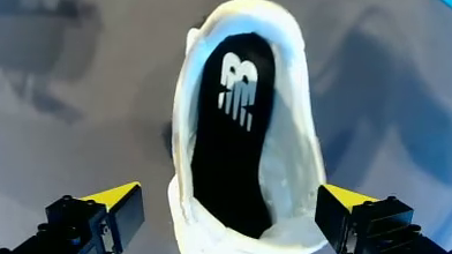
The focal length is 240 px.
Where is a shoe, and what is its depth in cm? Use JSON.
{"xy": [249, 164], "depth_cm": 19.8}
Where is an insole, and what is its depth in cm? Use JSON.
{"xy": [235, 92], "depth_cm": 19.1}
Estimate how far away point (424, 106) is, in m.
0.254
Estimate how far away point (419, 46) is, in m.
0.247
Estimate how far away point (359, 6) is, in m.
0.236
